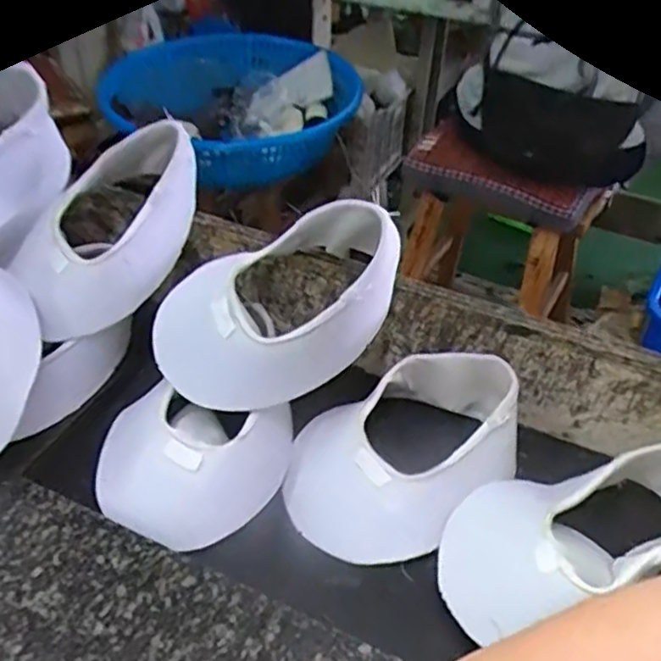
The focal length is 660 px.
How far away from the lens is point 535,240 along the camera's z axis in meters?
1.154

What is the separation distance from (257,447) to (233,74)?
1063 mm

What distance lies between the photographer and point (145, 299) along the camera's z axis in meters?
0.468

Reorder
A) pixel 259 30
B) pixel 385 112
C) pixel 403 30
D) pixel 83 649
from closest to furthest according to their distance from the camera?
pixel 83 649 < pixel 259 30 < pixel 385 112 < pixel 403 30

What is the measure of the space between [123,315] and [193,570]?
0.188 meters

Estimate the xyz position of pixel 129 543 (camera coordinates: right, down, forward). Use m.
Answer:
(-0.118, 0.125, 0.384)

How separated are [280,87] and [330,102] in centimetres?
10.1

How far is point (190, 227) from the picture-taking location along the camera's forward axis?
1.573ft

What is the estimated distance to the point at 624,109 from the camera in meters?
0.988

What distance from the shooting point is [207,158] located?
106.7cm

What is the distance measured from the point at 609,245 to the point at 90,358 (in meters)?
1.548

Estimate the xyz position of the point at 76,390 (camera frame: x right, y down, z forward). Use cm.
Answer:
(-17.8, 4.2, 46.0)

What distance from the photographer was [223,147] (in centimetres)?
108.2

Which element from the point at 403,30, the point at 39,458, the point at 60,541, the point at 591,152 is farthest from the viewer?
the point at 403,30

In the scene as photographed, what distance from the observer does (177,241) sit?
46.8 centimetres

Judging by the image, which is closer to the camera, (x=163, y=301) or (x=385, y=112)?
(x=163, y=301)

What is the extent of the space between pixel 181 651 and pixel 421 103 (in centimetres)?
141.7

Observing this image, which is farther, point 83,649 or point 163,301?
point 163,301

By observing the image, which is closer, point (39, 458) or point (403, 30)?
point (39, 458)

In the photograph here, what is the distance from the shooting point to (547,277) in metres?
1.187

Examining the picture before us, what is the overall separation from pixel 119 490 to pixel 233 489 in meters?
0.072

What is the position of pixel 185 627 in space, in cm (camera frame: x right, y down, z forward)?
(-7.8, 16.0, 35.3)

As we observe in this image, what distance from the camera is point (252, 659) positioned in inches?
13.40
